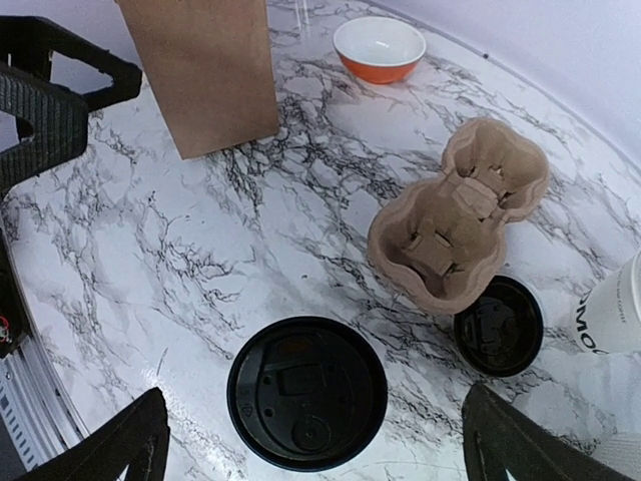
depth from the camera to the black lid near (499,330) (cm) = 27.7
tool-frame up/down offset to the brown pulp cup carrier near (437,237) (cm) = 4.6 down
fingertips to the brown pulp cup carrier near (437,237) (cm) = 24.4
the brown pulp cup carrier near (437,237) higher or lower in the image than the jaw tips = higher
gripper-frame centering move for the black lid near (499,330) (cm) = 17.1 right and 11.0 down
